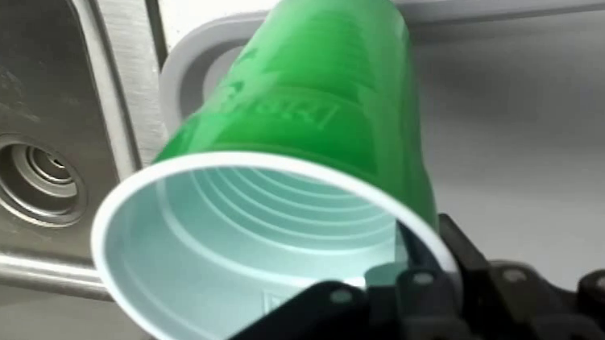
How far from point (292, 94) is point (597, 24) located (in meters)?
0.192

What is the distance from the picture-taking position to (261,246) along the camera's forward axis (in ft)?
0.659

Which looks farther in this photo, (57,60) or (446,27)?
(57,60)

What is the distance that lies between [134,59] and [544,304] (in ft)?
0.896

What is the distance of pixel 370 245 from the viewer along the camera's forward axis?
20.3 cm

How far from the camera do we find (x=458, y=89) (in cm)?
30.4

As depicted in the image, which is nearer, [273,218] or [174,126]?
[273,218]

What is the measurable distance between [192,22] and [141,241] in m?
0.173

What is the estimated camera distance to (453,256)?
0.450 feet

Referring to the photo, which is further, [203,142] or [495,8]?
[495,8]

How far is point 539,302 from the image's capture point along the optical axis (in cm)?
11.4

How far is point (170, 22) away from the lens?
316 mm

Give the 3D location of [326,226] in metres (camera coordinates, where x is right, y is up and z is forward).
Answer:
(0.009, -0.020, 0.208)

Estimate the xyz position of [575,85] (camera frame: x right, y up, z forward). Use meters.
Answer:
(0.136, 0.042, 0.290)

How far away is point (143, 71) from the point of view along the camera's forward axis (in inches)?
13.18

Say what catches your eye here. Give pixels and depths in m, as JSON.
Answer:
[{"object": "green cup", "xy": [326, 84], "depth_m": 0.154}]

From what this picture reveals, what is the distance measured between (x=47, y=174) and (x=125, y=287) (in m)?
0.528

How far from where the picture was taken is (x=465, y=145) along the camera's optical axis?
0.324m
